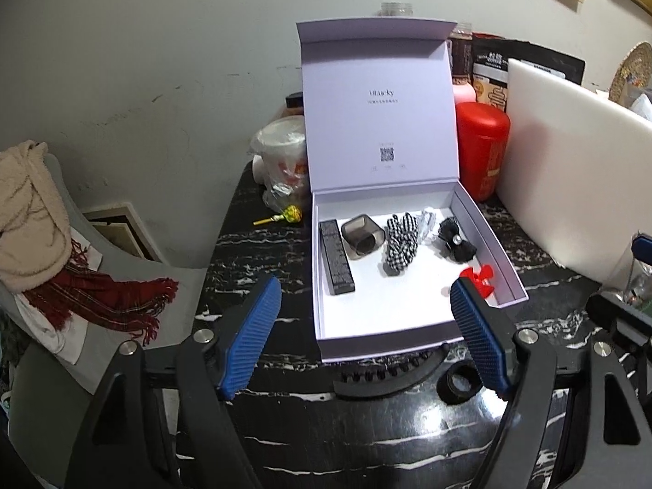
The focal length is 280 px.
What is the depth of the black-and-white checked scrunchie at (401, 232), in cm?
36.4
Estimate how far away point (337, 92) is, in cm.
37.6
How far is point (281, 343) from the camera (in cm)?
28.0
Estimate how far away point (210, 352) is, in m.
0.067
